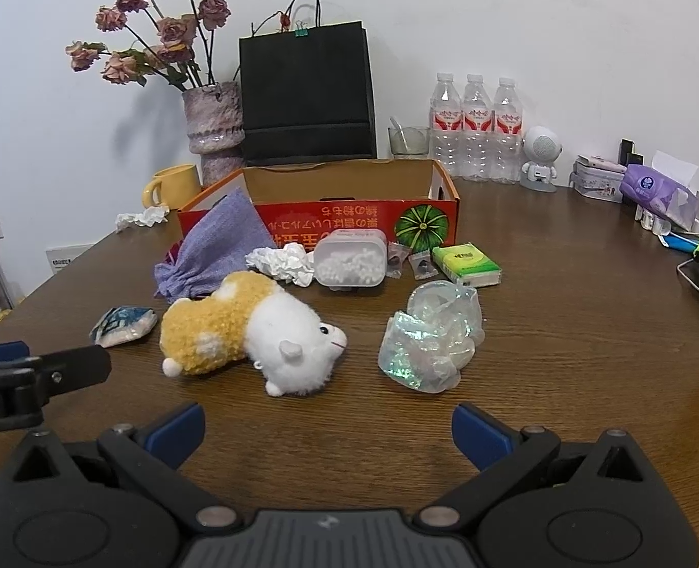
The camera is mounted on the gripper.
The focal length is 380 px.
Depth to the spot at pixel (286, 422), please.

9.2 inches

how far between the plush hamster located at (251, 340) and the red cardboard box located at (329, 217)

7.7 inches

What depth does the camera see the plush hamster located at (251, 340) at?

10.1 inches

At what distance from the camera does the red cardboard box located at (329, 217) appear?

16.2 inches

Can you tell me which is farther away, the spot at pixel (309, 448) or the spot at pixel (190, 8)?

The spot at pixel (190, 8)

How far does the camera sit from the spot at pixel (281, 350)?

9.2 inches

